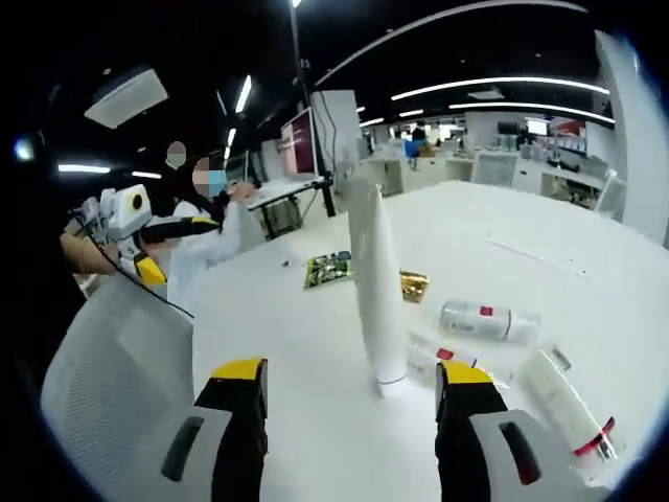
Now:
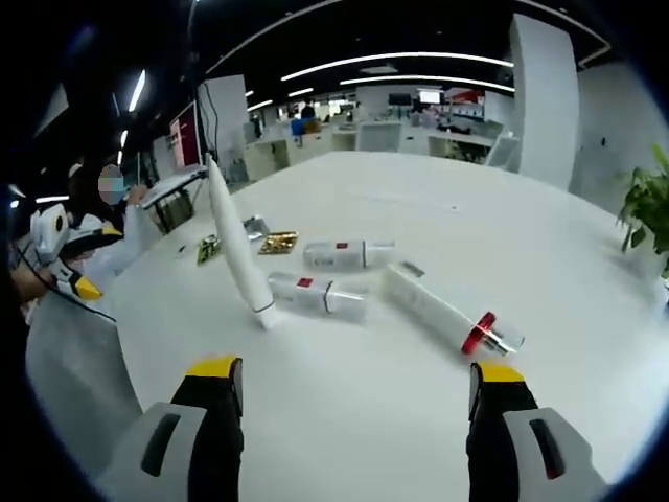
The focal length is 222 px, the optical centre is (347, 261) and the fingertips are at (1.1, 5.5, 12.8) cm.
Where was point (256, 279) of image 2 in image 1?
[397, 346]
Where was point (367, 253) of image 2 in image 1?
[512, 325]
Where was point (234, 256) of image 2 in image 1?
[379, 311]
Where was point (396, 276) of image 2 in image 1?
[545, 365]
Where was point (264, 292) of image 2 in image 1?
[400, 361]
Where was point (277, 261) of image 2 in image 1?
[406, 312]
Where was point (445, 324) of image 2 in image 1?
[573, 426]
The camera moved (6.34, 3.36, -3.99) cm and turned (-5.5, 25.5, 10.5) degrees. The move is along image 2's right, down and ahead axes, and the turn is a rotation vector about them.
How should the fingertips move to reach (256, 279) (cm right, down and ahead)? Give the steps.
Same point in image 1: (397, 346)
Lens distortion: too large to triangulate
Depth by eye ≈ 19.5 cm
Right of the camera ≈ -8.5 cm
Down from the camera ≈ 1.7 cm
From the fingertips = (right, down, depth) − fingertips = (-8.5, 1.7, 19.5) − (1.1, 5.5, 12.8) = (-9.6, -3.8, 6.7) cm
If I closed now, would that point be between the fingertips? no
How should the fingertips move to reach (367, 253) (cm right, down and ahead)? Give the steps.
Same point in image 1: (512, 325)
Lens distortion: too large to triangulate
Depth by eye ≈ 28.7 cm
Right of the camera = (x − centre x) × depth ÷ focal length = (367 − 347) × 28.7 ÷ 222 = 2.6 cm
Down from the camera = (y − centre y) × depth ÷ focal length = (253 − 261) × 28.7 ÷ 222 = -1.0 cm
From the fingertips = (right, down, depth) − fingertips = (2.6, -1.0, 28.7) − (1.1, 5.5, 12.8) = (1.5, -6.5, 15.9) cm
If I closed now, would that point be between the fingertips? no
